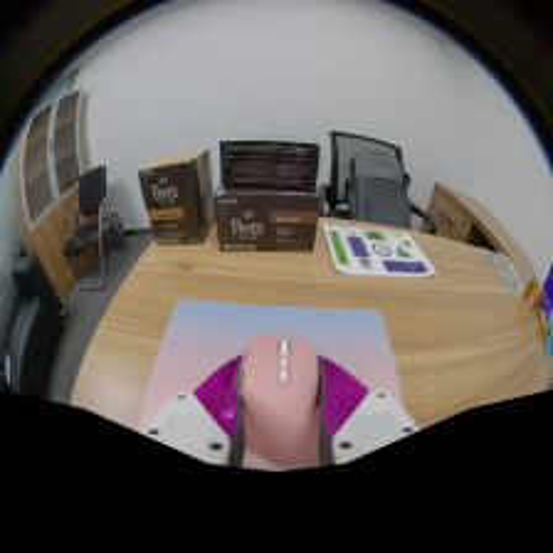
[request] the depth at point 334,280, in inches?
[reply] 11.9 inches
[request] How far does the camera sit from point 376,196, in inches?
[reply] 34.2 inches
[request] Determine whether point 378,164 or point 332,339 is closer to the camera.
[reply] point 332,339
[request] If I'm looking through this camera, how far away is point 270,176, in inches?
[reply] 10.8 inches
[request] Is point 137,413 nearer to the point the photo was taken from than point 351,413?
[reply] no
